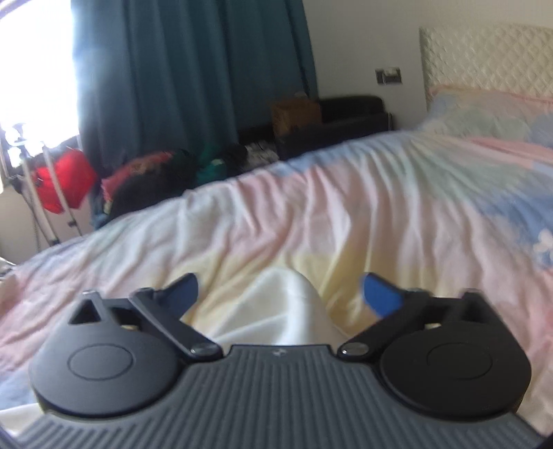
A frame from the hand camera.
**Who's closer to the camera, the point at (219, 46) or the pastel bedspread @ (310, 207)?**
The pastel bedspread @ (310, 207)

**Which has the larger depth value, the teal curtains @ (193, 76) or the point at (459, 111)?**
The teal curtains @ (193, 76)

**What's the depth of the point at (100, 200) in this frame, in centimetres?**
Approx. 112.5 cm

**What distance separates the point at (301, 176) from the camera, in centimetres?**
Approx. 52.4 cm

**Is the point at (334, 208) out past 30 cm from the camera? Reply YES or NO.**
YES

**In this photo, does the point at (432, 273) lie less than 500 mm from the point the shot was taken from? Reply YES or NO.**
YES

